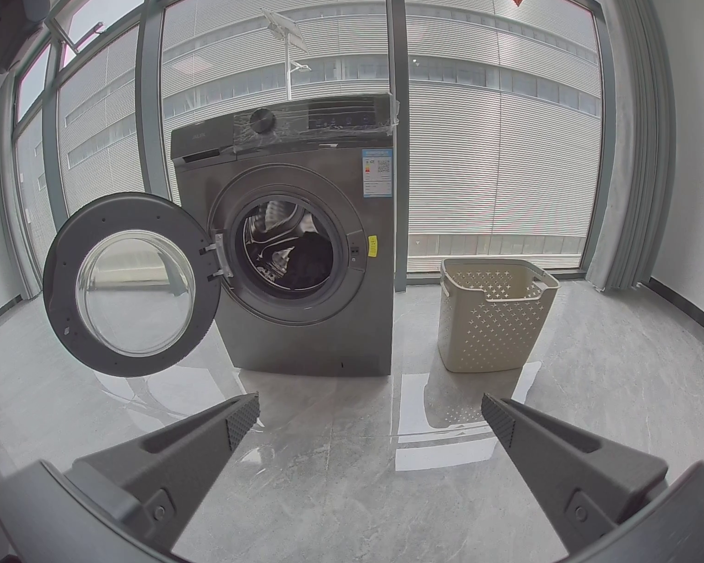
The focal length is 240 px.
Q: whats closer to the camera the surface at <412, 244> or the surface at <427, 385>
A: surface at <427, 385>
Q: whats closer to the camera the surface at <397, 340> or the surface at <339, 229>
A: surface at <339, 229>
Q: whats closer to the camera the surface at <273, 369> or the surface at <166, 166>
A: surface at <273, 369>
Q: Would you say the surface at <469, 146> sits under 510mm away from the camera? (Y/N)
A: N.
